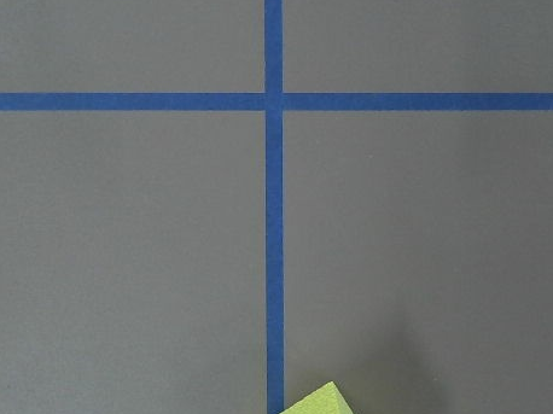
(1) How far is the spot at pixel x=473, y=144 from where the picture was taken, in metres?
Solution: About 0.316 m from the camera.
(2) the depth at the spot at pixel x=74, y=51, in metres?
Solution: The camera is 0.321 m from the spot at pixel x=74, y=51.
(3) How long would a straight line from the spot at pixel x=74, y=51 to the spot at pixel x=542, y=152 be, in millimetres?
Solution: Just about 273 mm.
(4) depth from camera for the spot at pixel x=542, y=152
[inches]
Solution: I'd say 12.4 in.
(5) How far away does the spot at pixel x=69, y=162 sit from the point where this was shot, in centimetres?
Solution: That's 32.5 cm.
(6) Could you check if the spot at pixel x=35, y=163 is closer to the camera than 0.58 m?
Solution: Yes.
